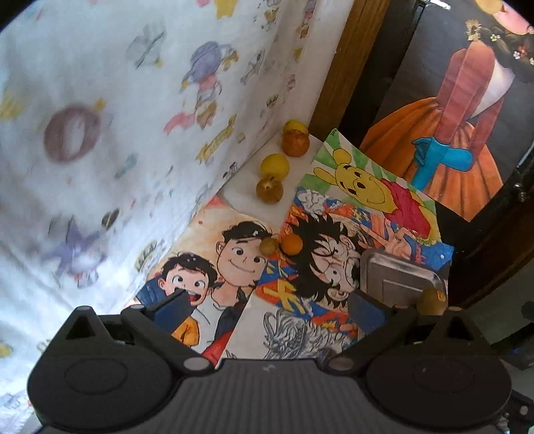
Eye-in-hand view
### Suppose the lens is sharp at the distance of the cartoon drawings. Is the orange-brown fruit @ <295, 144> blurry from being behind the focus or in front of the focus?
behind the focus

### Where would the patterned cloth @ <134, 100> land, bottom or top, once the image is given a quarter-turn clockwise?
top

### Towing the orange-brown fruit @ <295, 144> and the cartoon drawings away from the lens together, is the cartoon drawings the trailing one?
yes

